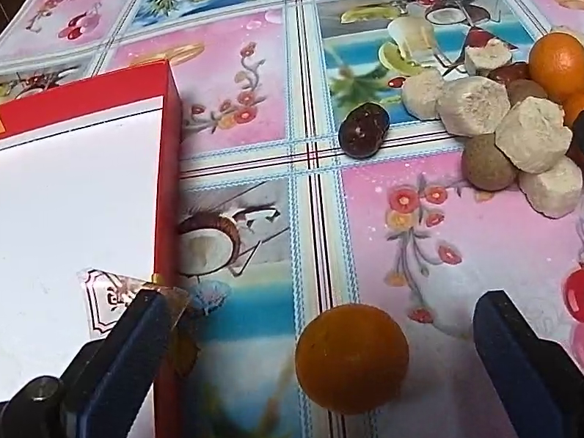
Prompt: If x runs from the photo's left edge rightward, is the orange at (350,353)'s x minus the kiwi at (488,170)'s x negative?
Response: yes

Prompt: If I tell a helper to swap the orange at (350,353) with the kiwi, in which direction would they carry the kiwi across the image, left or right?
Response: left

Prompt: In a Cartesian frame with y pointing up over the image, would subtracting the y of the kiwi from the y of the orange at (350,353) give a negative or positive number?
Response: negative

